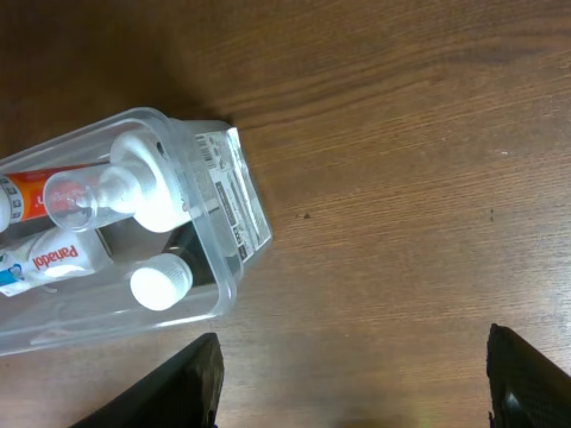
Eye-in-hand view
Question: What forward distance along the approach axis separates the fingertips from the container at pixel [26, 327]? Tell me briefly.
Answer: Approx. 6.8 inches.

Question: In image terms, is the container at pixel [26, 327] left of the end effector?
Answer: yes

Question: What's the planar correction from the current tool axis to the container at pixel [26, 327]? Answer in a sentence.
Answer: It's 10.1 inches left and 5.7 inches down in the gripper's frame.

